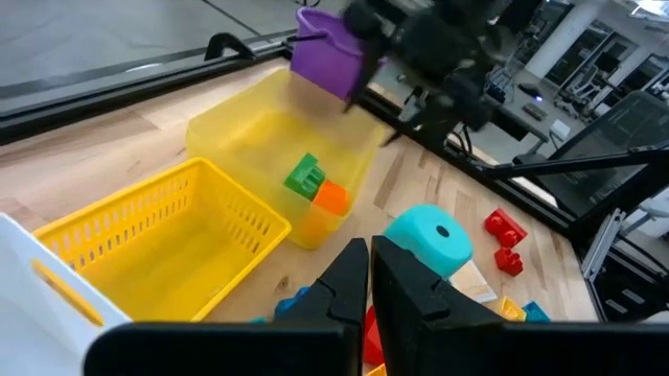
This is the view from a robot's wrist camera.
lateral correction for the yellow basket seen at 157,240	left
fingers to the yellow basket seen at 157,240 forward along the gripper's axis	6.8 inches
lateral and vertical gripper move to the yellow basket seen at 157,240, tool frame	6.8 inches to the left, then 3.5 inches down
